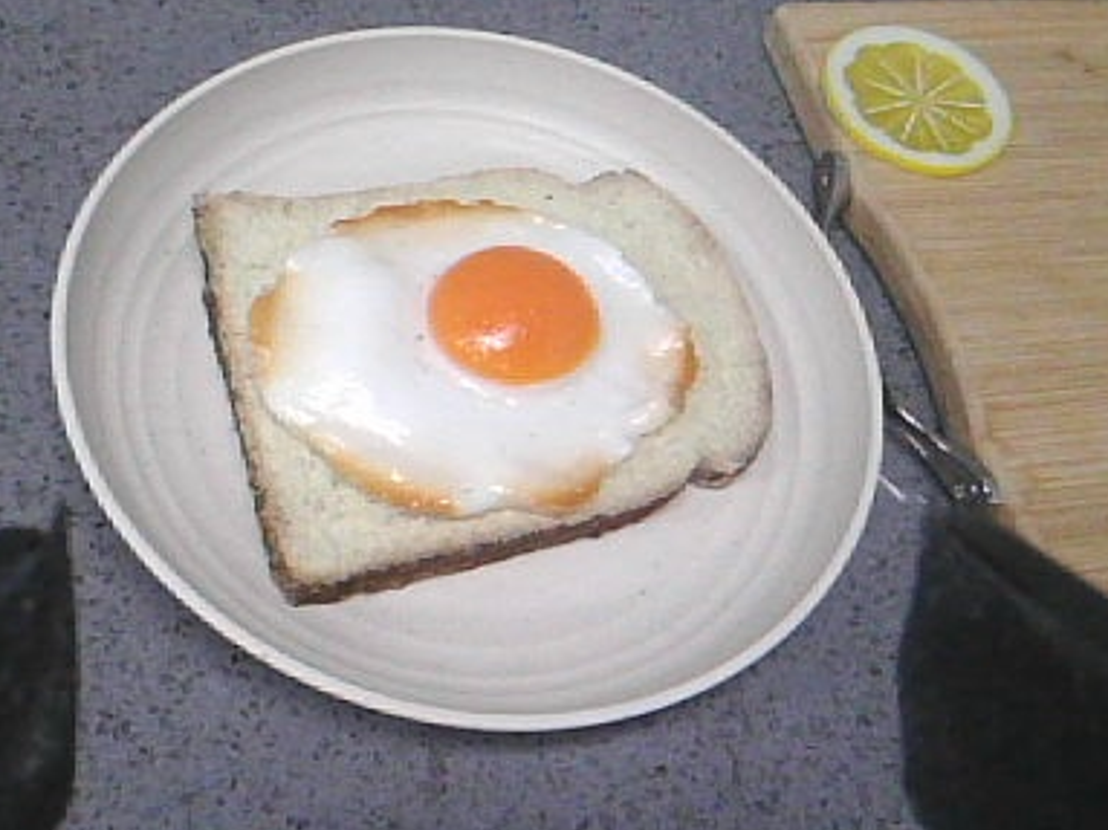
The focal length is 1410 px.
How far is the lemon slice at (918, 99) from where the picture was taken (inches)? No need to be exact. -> 17
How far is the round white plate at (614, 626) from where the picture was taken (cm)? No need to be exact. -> 32
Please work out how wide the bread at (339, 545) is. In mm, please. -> 133
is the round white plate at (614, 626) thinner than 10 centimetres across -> no
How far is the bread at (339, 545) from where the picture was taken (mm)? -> 305
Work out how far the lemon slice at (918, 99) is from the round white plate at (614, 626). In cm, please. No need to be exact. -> 20
